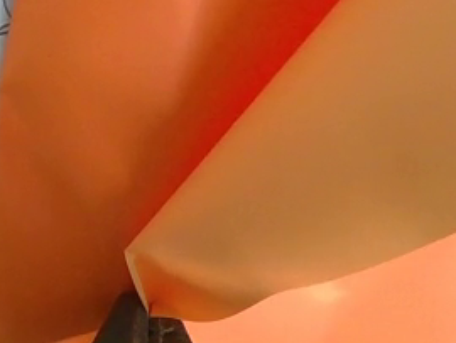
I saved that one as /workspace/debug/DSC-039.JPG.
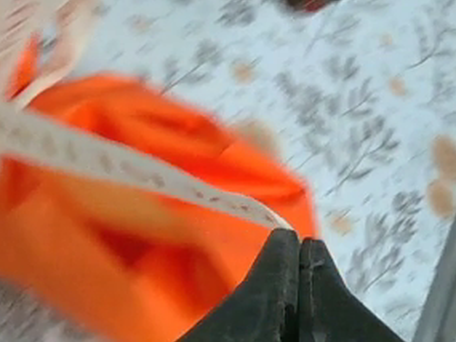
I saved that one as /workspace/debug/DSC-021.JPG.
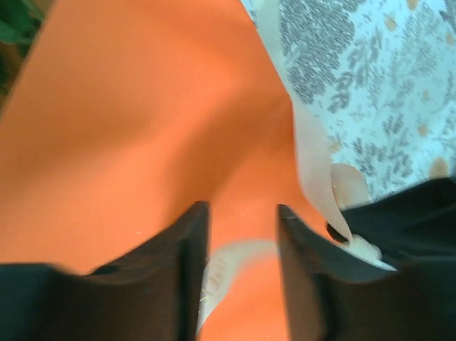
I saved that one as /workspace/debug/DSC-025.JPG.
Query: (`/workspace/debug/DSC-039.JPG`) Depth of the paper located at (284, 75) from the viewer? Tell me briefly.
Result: Relative to the camera, the paper located at (284, 75) sits at a depth of 134 millimetres.
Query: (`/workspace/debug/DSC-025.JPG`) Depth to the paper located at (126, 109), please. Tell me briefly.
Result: Relative to the camera, the paper located at (126, 109) sits at a depth of 178 millimetres.
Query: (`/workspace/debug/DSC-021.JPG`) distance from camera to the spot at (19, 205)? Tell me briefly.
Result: The z-distance from the camera to the spot at (19, 205) is 221 millimetres.
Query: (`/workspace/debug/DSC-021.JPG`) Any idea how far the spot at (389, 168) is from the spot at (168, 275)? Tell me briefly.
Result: Measured point to point, the spot at (389, 168) and the spot at (168, 275) are 235 millimetres apart.
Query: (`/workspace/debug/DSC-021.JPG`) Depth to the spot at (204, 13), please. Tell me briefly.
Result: The distance from the camera to the spot at (204, 13) is 383 millimetres.
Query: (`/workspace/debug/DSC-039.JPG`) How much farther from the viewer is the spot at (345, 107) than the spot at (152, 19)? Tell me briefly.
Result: With the spot at (152, 19) set to zero depth, the spot at (345, 107) sits at 21 millimetres.
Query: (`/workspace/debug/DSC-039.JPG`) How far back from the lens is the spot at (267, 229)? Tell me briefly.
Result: Measured from the camera, the spot at (267, 229) is 142 millimetres away.
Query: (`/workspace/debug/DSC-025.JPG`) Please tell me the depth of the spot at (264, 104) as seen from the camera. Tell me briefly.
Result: In camera coordinates, the spot at (264, 104) has a depth of 225 millimetres.
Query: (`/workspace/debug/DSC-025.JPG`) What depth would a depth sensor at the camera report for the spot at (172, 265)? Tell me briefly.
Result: The camera sees the spot at (172, 265) at a depth of 80 millimetres.
